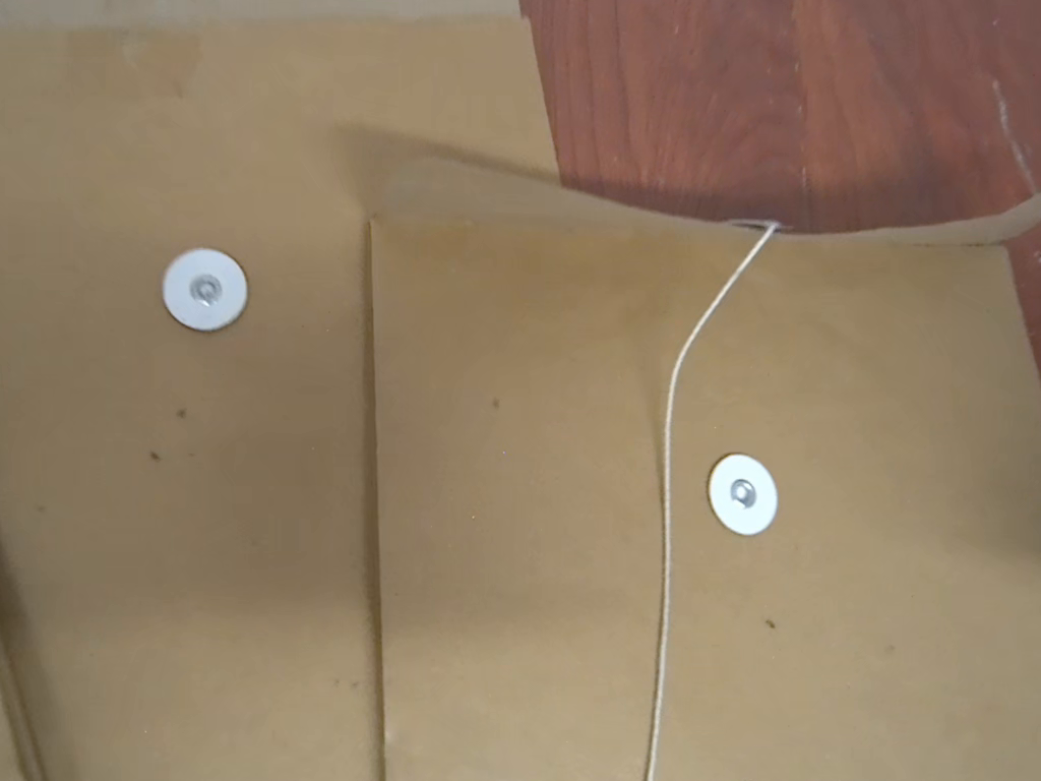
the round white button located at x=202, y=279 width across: 0.024 metres
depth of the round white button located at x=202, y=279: 0.208 metres
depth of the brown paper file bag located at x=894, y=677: 0.215 metres
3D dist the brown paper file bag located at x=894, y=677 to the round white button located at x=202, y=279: 0.244 metres
